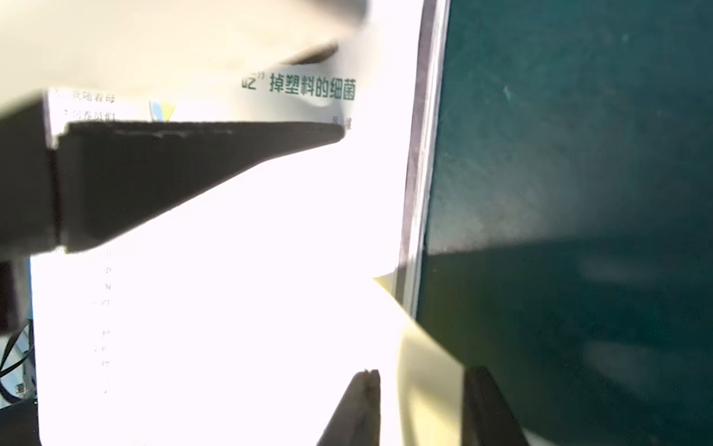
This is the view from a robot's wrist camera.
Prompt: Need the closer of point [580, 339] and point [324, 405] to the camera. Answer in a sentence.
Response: Between point [580, 339] and point [324, 405], the one that comes first in depth is point [580, 339].

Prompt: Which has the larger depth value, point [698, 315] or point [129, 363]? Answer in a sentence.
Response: Between point [698, 315] and point [129, 363], the more distant from the lens is point [129, 363].

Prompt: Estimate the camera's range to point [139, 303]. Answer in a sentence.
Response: From where the picture was taken, point [139, 303] is about 245 millimetres away.

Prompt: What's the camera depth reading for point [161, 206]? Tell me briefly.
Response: By my estimate, point [161, 206] is 100 millimetres from the camera.

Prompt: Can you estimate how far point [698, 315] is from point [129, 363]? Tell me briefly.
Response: Between point [129, 363] and point [698, 315], the distance is 271 millimetres.

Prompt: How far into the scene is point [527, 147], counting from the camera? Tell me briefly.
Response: Point [527, 147] is at a depth of 93 millimetres.

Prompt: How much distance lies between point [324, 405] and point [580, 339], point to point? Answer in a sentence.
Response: Measured point to point, point [324, 405] and point [580, 339] are 91 millimetres apart.

